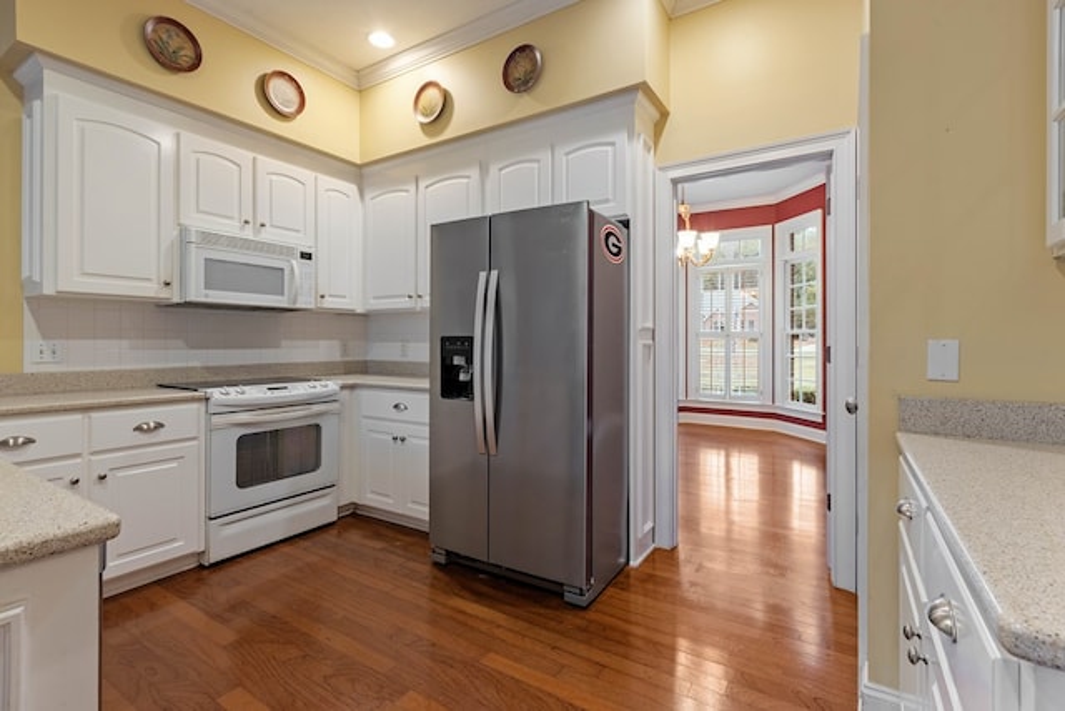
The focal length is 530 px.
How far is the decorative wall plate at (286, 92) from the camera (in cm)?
337.1
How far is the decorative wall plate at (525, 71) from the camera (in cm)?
305.7
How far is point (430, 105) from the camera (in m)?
3.471
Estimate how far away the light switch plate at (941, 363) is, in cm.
154.3
